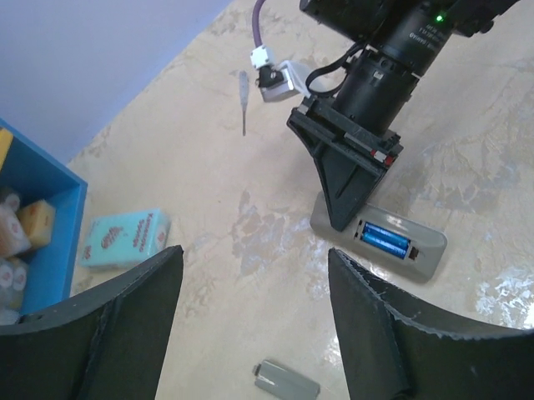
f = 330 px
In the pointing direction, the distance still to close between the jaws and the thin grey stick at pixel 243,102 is 39.1cm.
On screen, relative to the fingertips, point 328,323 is lower.
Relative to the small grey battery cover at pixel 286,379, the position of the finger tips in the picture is higher.
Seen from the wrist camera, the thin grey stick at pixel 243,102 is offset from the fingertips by 3.6cm to the left.
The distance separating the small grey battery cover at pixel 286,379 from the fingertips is 20.4cm.
